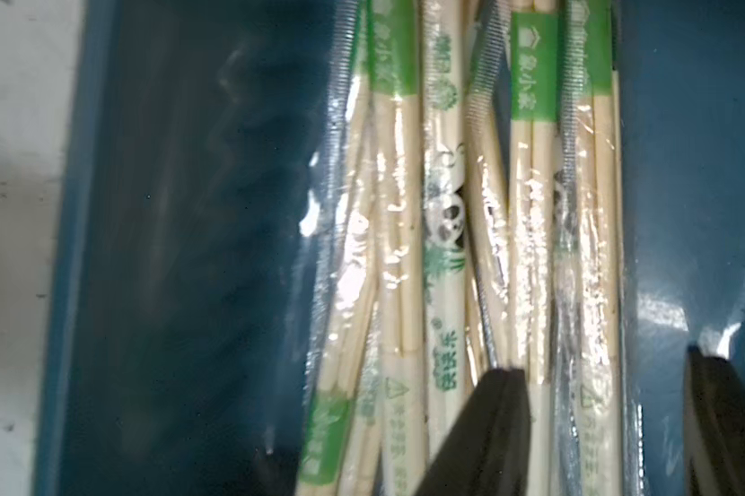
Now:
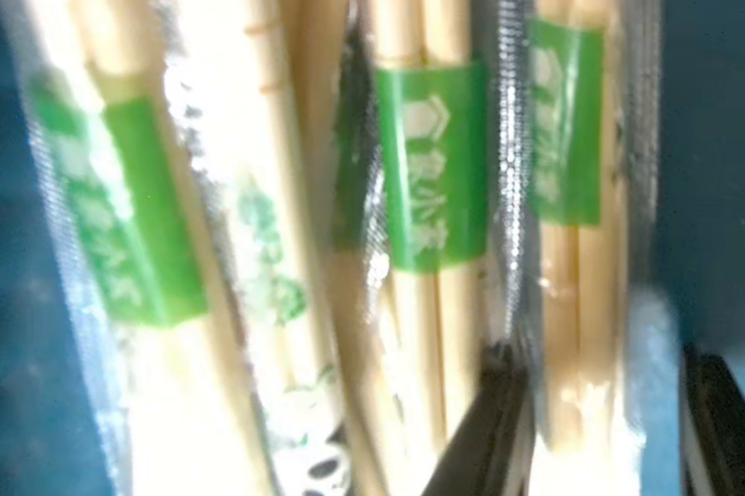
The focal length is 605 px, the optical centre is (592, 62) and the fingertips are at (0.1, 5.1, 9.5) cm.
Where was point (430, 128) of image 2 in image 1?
[531, 43]
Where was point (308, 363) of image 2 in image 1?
[452, 137]
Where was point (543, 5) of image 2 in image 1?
out of view
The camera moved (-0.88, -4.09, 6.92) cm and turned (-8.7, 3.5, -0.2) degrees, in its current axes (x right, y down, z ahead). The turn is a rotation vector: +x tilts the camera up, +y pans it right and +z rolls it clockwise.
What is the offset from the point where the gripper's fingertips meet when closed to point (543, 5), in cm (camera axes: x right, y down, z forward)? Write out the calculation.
Same point in image 1: out of view, so can't triangulate
Depth by eye ≈ 8.2 cm
Right of the camera = (x - centre x) * depth / focal length = (543 - 592) * 8.2 / 605 = -0.7 cm
Down from the camera = (y - centre y) * depth / focal length = (5 - 62) * 8.2 / 605 = -0.8 cm
Offset = (right, down, depth) - fingertips = (-0.7, -0.8, 8.2) - (0.1, 5.1, 9.5) = (-0.8, -5.9, -1.3) cm
Between the fingers? no
